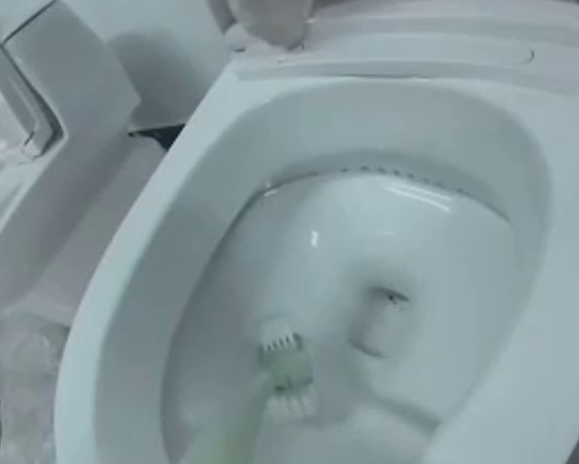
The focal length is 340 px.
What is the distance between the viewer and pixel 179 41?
82.0 cm

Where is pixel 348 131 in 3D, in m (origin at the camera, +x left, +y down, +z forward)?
(-0.057, -0.097, 0.353)

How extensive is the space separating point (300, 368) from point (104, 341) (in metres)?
0.201

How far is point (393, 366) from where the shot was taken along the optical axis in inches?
16.26

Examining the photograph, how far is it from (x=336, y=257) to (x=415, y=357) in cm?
15.3

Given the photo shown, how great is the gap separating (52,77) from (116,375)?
26.45 inches

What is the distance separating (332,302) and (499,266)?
0.665ft

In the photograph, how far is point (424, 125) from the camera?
1.013 ft

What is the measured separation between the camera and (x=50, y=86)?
0.599 metres

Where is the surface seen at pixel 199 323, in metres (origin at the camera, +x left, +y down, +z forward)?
(0.087, 0.088, 0.323)

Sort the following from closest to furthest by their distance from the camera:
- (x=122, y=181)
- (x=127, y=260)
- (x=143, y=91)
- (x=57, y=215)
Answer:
(x=127, y=260) < (x=57, y=215) < (x=122, y=181) < (x=143, y=91)

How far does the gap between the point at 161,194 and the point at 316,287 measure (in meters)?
0.224

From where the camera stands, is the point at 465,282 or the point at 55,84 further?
the point at 55,84

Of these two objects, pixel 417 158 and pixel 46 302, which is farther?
pixel 46 302

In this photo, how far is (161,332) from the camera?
0.276 m

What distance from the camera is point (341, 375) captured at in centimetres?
41.1

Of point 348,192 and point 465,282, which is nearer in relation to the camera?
point 465,282

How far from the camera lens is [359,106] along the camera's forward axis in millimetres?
328

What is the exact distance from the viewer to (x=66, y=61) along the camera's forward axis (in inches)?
24.45

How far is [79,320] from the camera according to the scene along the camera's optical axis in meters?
0.239

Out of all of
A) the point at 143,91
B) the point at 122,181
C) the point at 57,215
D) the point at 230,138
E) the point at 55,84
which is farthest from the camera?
the point at 143,91

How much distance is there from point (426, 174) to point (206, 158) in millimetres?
211

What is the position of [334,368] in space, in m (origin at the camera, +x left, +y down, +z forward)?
(-0.062, 0.165, 0.415)
